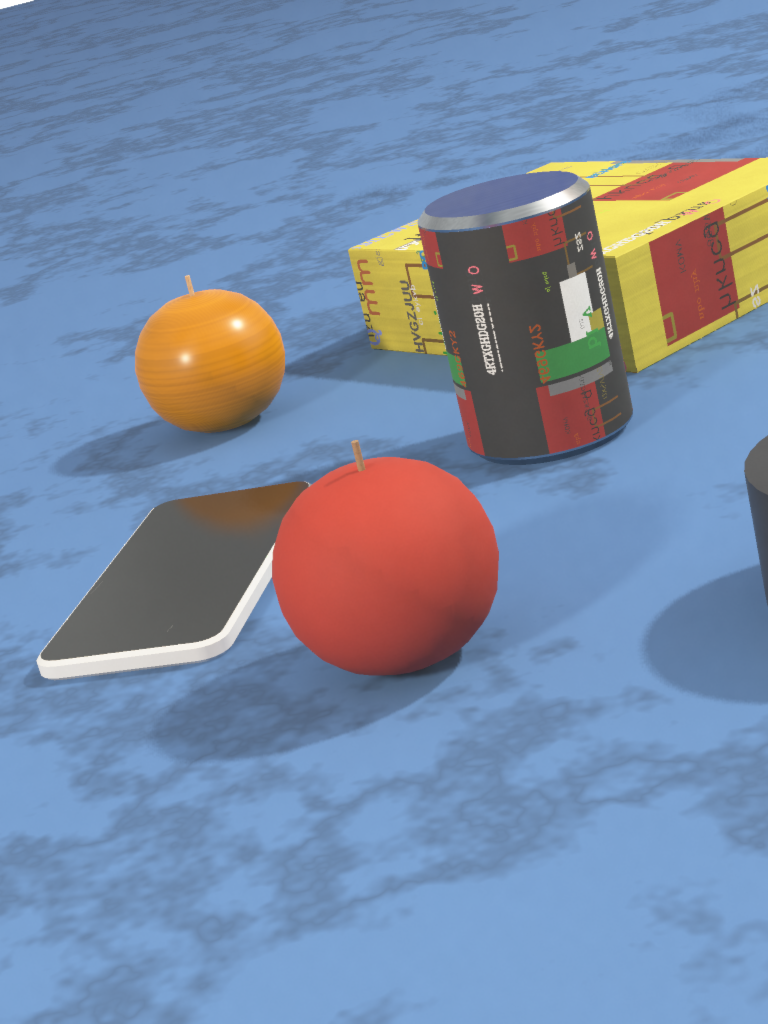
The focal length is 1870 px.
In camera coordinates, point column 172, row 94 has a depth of 232.1 cm.
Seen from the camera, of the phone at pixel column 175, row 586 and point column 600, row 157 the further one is point column 600, row 157.
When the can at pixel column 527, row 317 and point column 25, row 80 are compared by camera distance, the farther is point column 25, row 80.
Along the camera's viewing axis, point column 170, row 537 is 79.1 cm out.
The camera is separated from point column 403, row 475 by 61.3 cm.
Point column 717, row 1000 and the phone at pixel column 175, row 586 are 35.2 cm apart.
